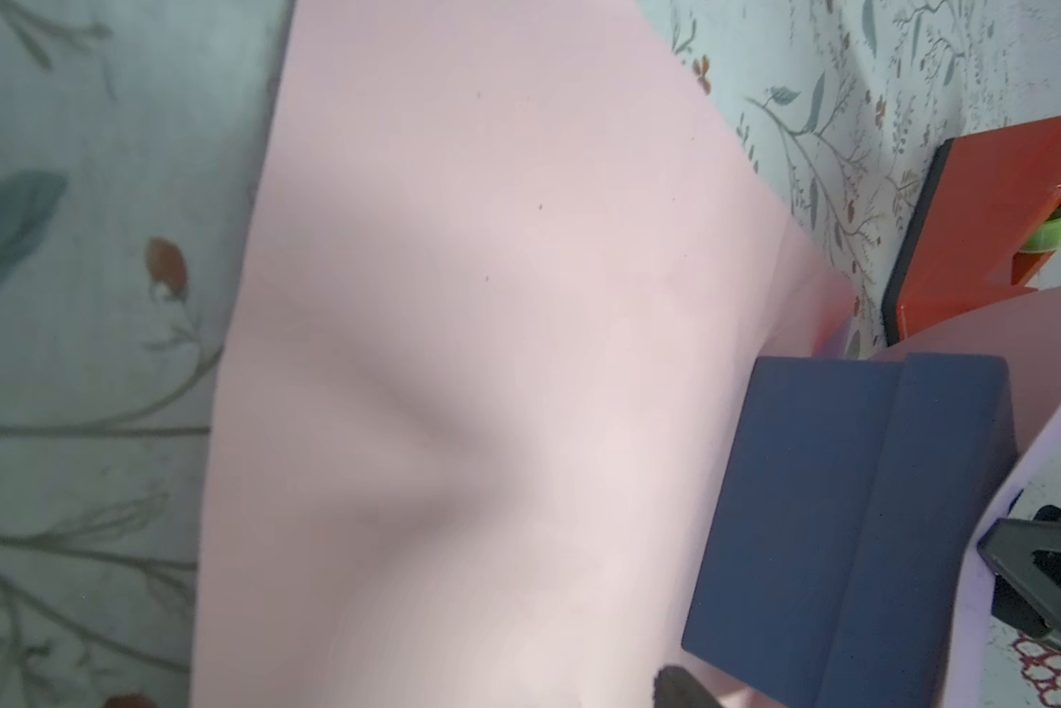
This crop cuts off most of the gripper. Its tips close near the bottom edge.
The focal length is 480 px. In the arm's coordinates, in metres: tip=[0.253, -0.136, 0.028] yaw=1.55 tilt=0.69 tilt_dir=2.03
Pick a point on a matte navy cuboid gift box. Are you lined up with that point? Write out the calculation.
Matte navy cuboid gift box: pixel (830, 553)
Going straight down, the gripper lands at: (400, 627)
Offset right in the image ≈ 0.150 m
Offset up in the image ≈ -0.008 m (as if seen from straight overhead; perspective puts the point's pixel above the landing spot)
Image right, in the arm's axes = (cos(yaw), sin(yaw)) = (cos(1.55), sin(1.55)) = (0.021, 1.000)
Image up, in the arm's axes = (-sin(yaw), cos(yaw)) = (-1.000, 0.021)
Move = offset right * image right + offset up * image up = 0.150 * (0.021, 1.000) + (-0.008) * (-1.000, 0.021) = (0.011, 0.150) m
New position = tip + move = (0.253, -0.136) + (0.011, 0.150) = (0.264, 0.014) m
Distance to move = sqrt(0.011^2 + 0.150^2) = 0.150 m
Lined up (within 0.02 m)? 0.150 >= 0.02, so no
